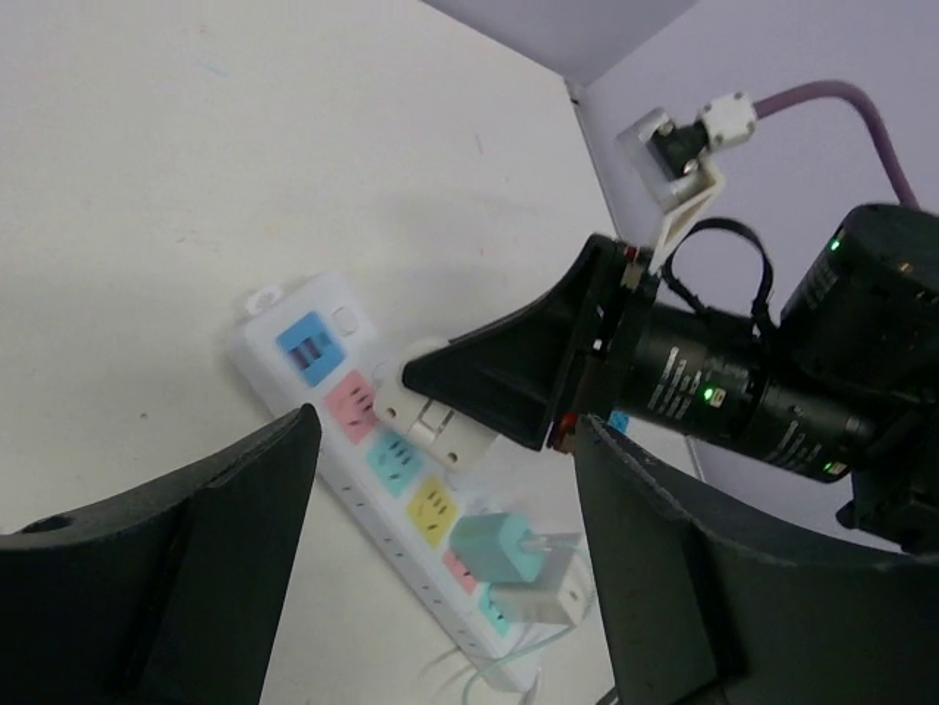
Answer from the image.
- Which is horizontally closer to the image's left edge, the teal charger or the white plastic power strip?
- The white plastic power strip.
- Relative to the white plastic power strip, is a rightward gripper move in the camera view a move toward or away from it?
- Away from.
